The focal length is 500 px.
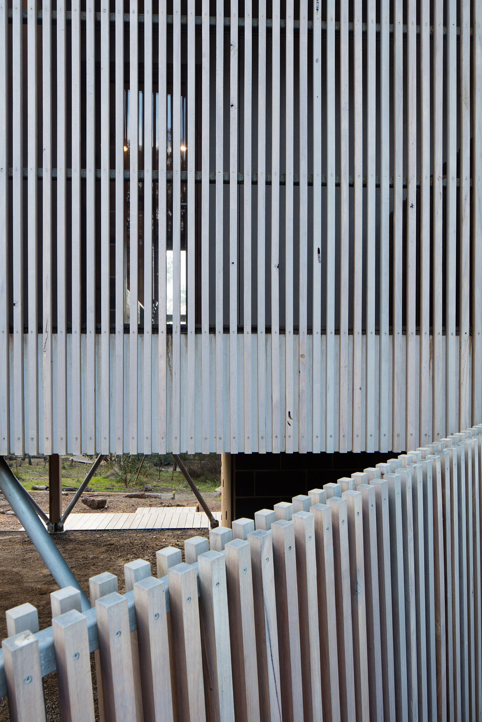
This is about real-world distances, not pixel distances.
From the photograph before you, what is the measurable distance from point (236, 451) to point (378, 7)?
4.65 meters

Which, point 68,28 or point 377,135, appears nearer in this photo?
point 68,28

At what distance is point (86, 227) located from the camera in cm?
431

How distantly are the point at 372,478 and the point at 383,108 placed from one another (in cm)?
370

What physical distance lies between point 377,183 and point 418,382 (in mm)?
1929

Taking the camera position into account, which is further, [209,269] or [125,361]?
[209,269]

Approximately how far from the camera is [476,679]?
107 inches

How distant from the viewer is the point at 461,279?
184 inches

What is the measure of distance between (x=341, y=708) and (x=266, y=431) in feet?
8.74

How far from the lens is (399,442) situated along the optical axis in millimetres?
4543

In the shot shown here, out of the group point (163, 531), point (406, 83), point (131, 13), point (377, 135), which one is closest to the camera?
point (131, 13)

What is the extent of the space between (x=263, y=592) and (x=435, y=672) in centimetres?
141

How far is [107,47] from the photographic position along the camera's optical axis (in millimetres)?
4211

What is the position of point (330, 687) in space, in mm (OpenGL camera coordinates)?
(299, -1091, -1674)

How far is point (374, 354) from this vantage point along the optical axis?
14.9ft

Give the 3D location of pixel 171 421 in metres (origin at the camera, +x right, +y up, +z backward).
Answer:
(-0.60, -0.53, -4.33)

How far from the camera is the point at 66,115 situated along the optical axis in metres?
4.61

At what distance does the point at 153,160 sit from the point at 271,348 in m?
3.34

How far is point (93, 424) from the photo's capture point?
426 cm

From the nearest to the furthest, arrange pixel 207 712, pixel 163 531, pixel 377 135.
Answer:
pixel 207 712 < pixel 377 135 < pixel 163 531

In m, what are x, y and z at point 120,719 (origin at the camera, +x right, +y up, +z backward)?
(-0.27, -0.81, -1.14)

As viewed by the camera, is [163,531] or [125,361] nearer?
[125,361]

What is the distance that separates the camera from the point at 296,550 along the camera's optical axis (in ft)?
5.39
